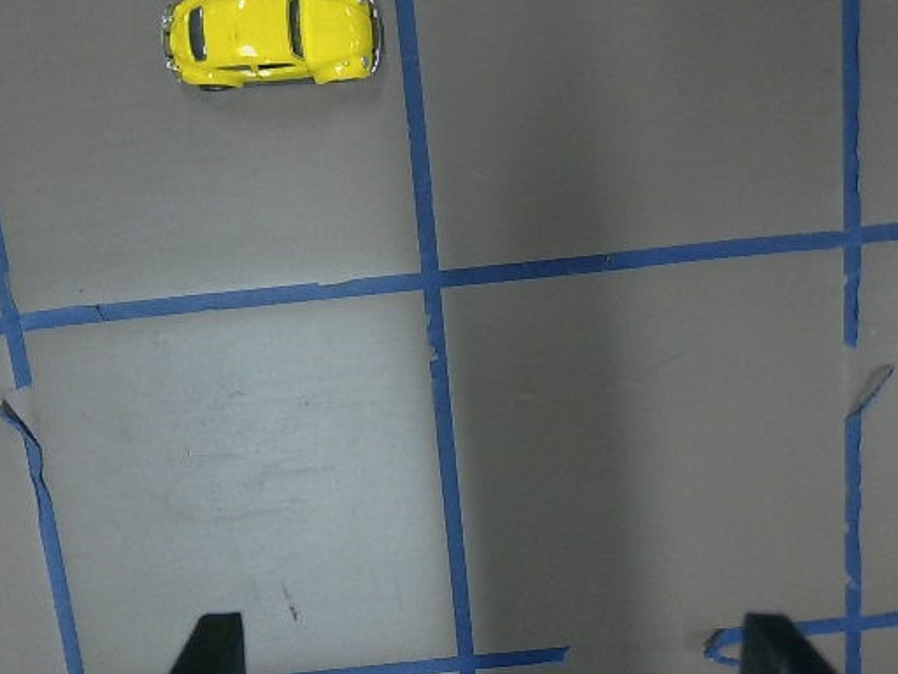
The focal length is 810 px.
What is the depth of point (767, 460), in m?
0.49
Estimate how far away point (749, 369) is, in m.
0.48
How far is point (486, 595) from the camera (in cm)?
50.1
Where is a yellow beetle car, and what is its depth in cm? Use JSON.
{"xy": [227, 41], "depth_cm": 41.2}
